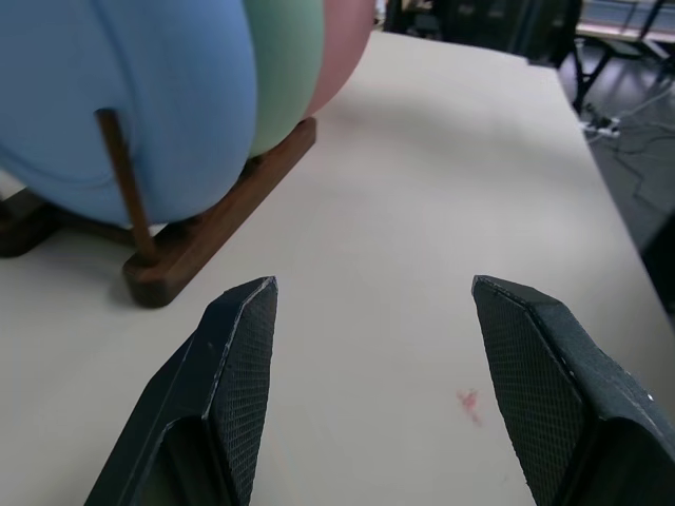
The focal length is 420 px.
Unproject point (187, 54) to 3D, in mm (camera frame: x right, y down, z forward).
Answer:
(-54, -72, 146)

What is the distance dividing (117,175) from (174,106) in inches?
1.70

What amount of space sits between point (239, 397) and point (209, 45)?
129mm

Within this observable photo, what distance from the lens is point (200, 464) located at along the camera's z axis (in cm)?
6.1

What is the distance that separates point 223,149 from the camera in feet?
0.590

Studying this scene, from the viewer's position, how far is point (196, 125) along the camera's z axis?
16.7cm

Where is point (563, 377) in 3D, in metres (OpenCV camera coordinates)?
(0.035, 0.019, 0.063)

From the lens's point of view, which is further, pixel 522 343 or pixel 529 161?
pixel 529 161

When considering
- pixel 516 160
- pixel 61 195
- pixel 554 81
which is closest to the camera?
pixel 61 195

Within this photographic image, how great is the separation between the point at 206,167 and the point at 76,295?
0.360 ft

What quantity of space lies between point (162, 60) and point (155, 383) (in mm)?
126

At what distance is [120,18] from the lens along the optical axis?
0.451 ft

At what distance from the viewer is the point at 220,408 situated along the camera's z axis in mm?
63

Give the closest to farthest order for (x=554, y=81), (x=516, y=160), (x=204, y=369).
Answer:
(x=204, y=369) < (x=516, y=160) < (x=554, y=81)

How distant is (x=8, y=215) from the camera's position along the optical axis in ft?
0.762

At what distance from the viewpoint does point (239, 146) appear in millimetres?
185

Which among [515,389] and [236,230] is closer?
[515,389]

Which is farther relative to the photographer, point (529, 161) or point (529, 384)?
point (529, 161)

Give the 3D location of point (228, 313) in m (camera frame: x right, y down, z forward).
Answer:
(-0.020, 0.011, 0.076)

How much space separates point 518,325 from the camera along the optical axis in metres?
0.078

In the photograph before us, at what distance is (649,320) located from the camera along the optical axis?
241mm

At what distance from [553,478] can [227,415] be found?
0.176ft

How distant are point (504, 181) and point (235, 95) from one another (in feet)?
0.827
